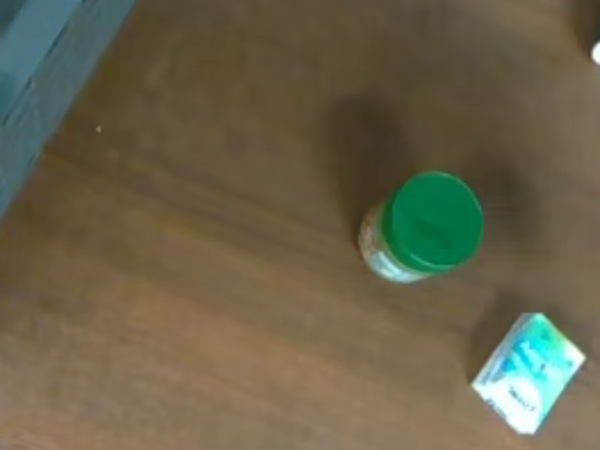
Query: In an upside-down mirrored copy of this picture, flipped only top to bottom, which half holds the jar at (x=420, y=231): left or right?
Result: Right.
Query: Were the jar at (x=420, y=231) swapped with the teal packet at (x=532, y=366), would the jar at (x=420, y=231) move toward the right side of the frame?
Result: Yes.
